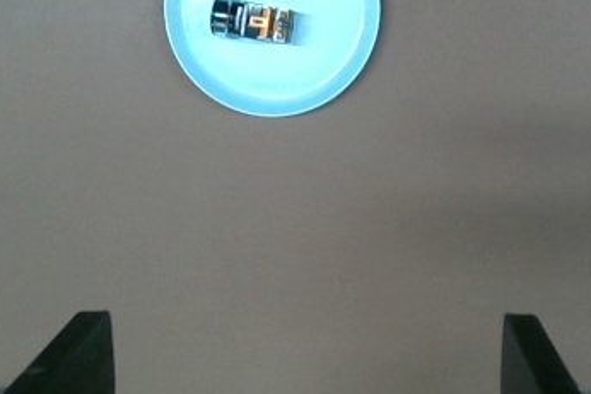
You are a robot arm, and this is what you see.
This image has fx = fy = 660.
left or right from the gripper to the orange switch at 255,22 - left
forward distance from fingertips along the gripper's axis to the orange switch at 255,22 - 39.4 centimeters
